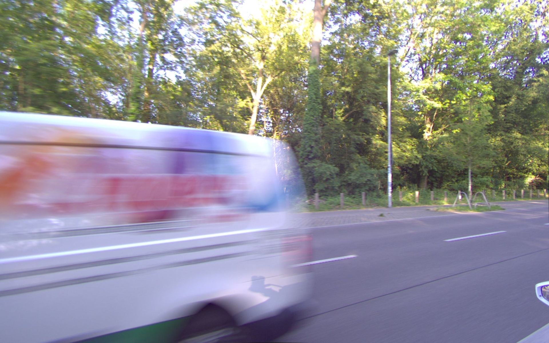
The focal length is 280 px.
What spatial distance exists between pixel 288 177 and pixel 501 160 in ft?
110

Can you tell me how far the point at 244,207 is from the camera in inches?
76.8

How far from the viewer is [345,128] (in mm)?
24356

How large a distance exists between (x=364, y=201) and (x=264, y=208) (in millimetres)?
1051

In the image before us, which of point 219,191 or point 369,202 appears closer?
point 219,191

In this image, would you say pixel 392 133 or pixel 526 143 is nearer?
pixel 392 133

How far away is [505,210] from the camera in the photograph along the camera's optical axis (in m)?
14.1

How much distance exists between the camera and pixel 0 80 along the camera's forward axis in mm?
10335

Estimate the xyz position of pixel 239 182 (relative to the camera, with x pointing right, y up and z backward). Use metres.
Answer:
(-0.26, -0.06, -1.98)

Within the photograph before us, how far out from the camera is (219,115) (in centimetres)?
1472

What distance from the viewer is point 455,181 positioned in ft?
91.4

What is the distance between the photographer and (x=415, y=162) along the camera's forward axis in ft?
76.1

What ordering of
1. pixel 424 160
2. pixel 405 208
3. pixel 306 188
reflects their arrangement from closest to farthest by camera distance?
pixel 306 188
pixel 405 208
pixel 424 160

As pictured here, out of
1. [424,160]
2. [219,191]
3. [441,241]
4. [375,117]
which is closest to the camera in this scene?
[219,191]

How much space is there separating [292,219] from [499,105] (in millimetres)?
35223

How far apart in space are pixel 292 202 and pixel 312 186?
0.24m

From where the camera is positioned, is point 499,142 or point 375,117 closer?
point 375,117

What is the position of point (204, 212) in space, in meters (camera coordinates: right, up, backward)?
(-0.46, -0.24, -1.80)

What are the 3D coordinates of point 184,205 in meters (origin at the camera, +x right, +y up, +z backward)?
(-0.57, -0.19, -1.75)

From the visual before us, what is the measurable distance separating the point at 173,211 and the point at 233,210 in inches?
15.3

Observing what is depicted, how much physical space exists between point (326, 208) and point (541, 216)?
1422 cm

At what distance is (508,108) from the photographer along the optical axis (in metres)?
24.7

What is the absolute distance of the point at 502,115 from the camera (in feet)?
94.0
